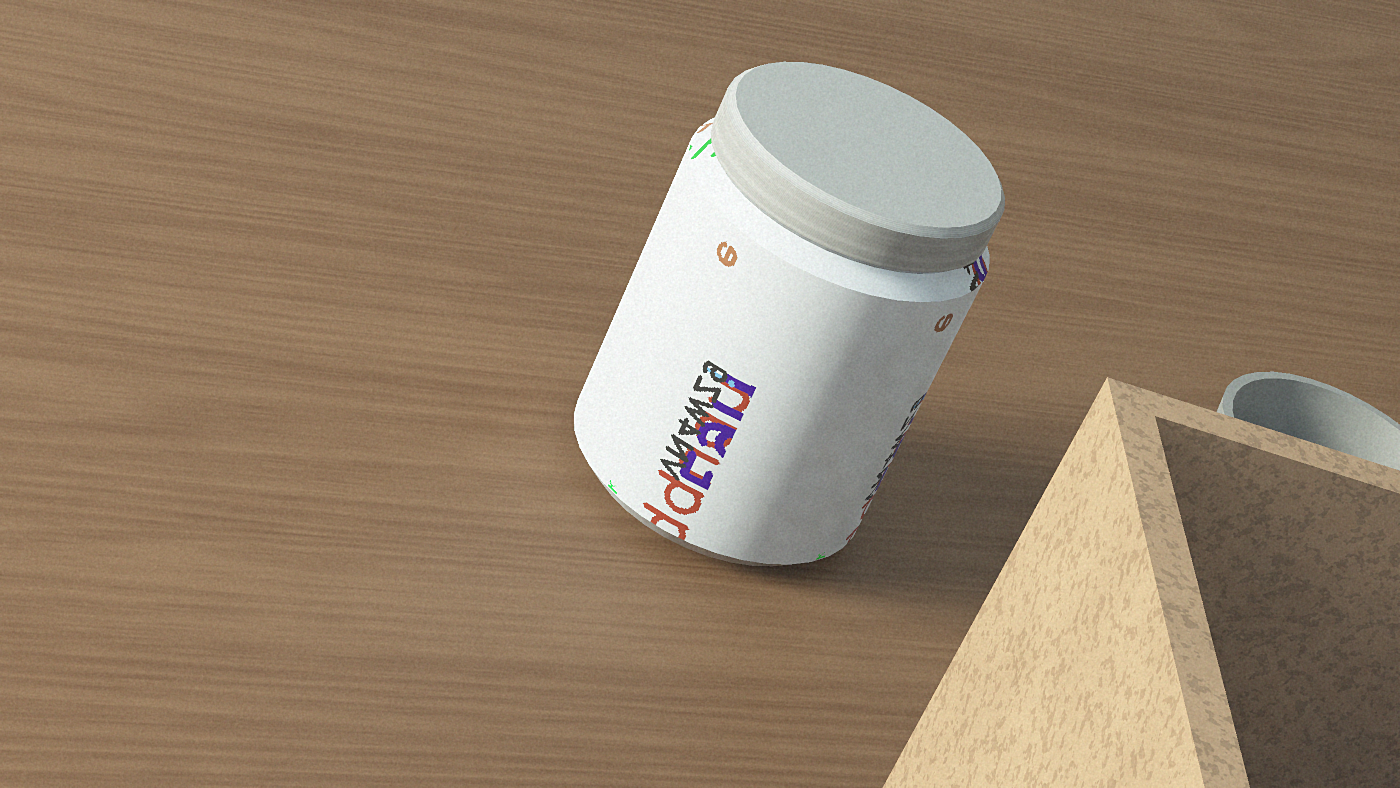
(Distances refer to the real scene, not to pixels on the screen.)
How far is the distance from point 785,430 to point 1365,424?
17.3cm

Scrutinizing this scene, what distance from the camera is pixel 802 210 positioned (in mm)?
776

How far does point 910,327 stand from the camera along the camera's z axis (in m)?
0.79

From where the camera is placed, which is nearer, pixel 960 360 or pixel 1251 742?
pixel 1251 742

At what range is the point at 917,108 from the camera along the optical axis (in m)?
0.83

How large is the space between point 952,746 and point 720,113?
291 millimetres

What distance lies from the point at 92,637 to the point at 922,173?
24.9 centimetres

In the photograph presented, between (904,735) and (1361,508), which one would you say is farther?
(904,735)

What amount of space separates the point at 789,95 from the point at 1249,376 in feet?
0.50

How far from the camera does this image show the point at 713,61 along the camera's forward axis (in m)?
1.08

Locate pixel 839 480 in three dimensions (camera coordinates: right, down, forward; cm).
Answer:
(3.8, 2.3, 82.1)

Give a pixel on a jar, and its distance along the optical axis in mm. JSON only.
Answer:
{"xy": [788, 314], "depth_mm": 786}

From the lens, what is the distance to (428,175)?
944 millimetres

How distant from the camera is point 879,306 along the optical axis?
0.78 metres

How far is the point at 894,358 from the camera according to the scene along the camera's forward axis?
798 mm

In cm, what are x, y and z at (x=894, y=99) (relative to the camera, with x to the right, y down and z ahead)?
(5.3, -8.1, 83.3)

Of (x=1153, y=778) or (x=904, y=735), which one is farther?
(x=904, y=735)

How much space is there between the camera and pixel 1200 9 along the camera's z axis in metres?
1.30
